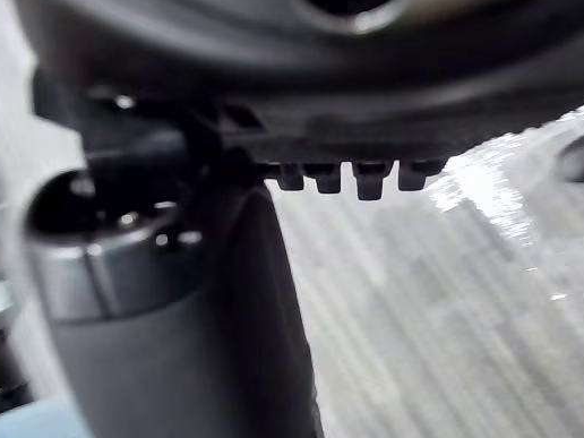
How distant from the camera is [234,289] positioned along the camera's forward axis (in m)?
0.054

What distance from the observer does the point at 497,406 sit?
67.5cm

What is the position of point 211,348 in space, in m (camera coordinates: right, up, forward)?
(-0.012, -0.019, 0.052)

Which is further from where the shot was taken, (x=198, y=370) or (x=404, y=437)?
(x=404, y=437)

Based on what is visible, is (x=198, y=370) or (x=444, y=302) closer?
(x=198, y=370)

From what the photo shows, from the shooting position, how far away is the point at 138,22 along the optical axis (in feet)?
0.135

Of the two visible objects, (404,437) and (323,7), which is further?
(404,437)

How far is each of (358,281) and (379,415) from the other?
36.7 cm

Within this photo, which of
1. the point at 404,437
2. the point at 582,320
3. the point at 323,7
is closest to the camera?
the point at 323,7

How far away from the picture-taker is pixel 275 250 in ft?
0.213

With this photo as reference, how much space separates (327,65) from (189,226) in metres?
0.029

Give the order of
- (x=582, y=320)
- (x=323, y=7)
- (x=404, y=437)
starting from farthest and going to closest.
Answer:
(x=404, y=437) > (x=582, y=320) > (x=323, y=7)

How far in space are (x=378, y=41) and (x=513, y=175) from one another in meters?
0.639

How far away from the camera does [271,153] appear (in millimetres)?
68

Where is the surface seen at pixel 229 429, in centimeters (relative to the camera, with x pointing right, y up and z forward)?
(-1.0, -3.5, 5.8)

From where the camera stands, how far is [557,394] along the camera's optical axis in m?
0.601

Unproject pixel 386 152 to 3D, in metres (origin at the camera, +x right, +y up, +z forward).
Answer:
(0.018, 0.013, 0.064)

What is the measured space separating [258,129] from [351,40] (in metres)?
0.021

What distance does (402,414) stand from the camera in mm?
810

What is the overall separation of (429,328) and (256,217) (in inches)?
29.63

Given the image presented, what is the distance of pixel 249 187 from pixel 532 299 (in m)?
0.704

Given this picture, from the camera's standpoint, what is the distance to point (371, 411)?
2.823ft

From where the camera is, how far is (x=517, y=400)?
2.130 feet
